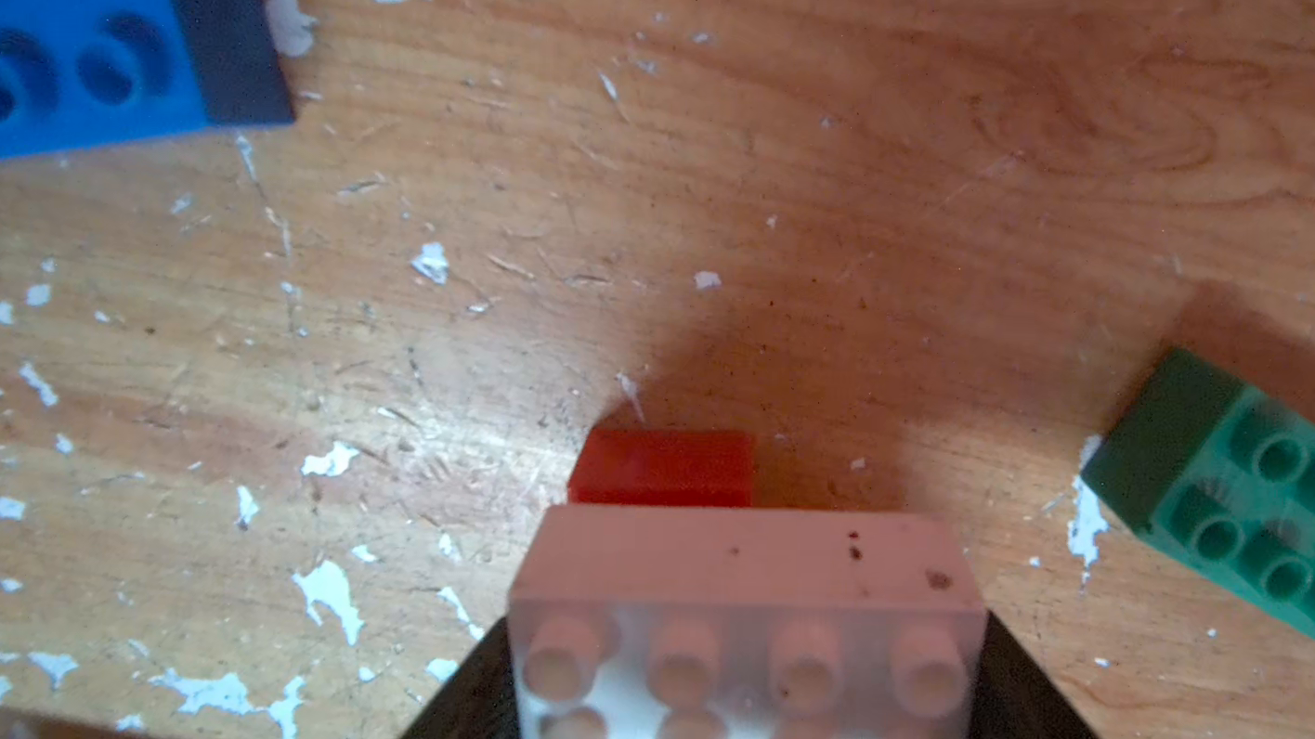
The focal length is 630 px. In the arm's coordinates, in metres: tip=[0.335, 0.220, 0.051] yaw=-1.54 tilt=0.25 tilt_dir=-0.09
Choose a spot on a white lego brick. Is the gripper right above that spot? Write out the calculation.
White lego brick: at (745, 644)
Going straight down, the gripper lands at: (753, 648)
Offset right in the picture ≈ -0.002 m
Offset up in the picture ≈ 0.010 m
Picture right, in the arm's axes = (cos(yaw), sin(yaw)) = (cos(-1.54), sin(-1.54)) = (0.031, -1.000)
Picture up, in the arm's axes = (-sin(yaw), cos(yaw)) = (1.000, 0.031)
Move = offset right * picture right + offset up * picture up = -0.002 * (0.031, -1.000) + 0.010 * (1.000, 0.031) = (0.010, 0.002) m
New position = tip + move = (0.335, 0.220) + (0.010, 0.002) = (0.345, 0.222) m
Distance to move = sqrt(0.010^2 + 0.002^2) = 0.010 m
Lined up (within 0.02 m)? 0.010 < 0.02, so yes
